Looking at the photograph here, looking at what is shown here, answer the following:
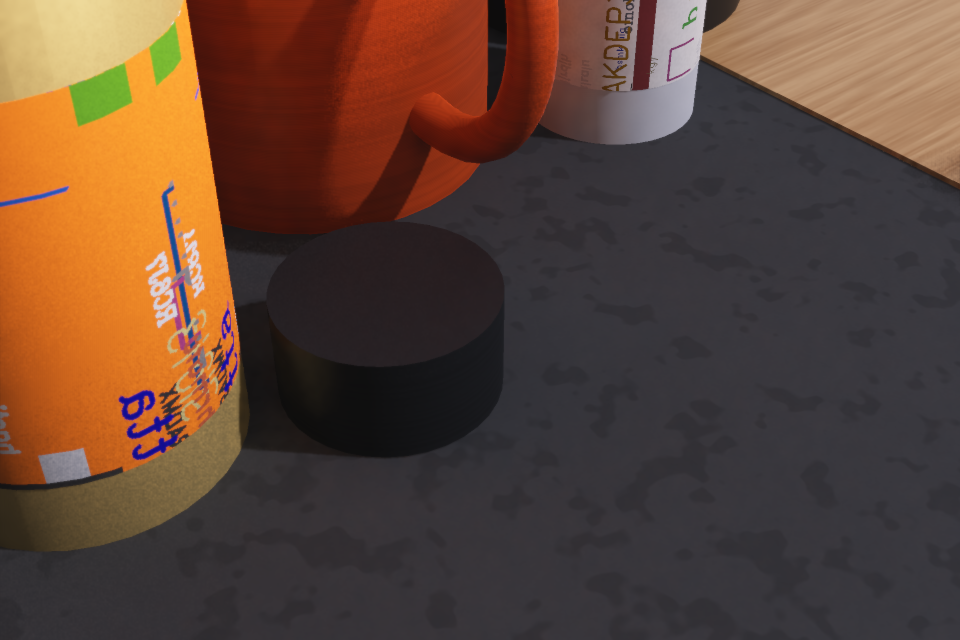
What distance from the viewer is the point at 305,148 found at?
0.268m

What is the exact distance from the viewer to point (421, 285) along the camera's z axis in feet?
0.755

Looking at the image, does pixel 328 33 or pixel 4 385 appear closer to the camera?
pixel 4 385

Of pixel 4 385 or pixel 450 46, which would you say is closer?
pixel 4 385

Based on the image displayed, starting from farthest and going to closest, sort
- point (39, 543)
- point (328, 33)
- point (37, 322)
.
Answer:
1. point (328, 33)
2. point (39, 543)
3. point (37, 322)

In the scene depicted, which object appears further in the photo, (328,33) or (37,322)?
(328,33)

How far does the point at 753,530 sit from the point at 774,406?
0.032 meters

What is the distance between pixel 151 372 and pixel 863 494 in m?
0.123

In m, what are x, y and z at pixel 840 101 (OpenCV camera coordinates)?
(0.094, -0.057, 0.326)

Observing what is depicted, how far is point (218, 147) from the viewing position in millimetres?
271

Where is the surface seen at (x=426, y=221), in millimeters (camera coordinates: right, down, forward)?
(-12, -23, 285)

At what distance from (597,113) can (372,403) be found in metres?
0.120

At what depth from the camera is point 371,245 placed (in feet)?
0.788

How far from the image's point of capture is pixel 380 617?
199 millimetres

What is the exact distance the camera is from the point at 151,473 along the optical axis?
0.678ft

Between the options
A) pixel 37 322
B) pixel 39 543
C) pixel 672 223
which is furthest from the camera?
pixel 672 223

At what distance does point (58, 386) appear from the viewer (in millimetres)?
188

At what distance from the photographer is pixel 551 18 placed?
0.232m

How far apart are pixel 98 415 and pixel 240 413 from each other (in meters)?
0.036

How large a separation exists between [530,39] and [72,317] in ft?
0.330

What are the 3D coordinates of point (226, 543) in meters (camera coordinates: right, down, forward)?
(-0.043, 0.038, 0.211)

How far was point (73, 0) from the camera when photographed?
0.157 metres

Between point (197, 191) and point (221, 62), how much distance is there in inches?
2.86
